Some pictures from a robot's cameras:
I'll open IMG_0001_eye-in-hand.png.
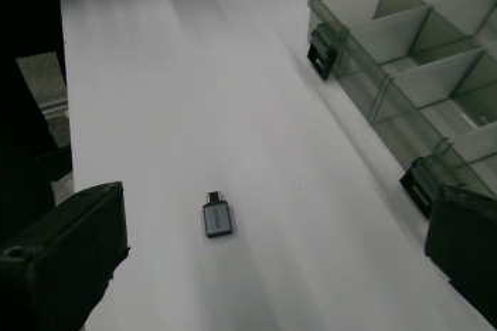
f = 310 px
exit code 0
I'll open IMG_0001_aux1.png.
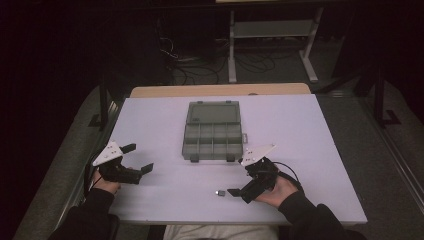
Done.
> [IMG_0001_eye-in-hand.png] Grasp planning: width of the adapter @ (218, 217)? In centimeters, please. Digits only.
1.3
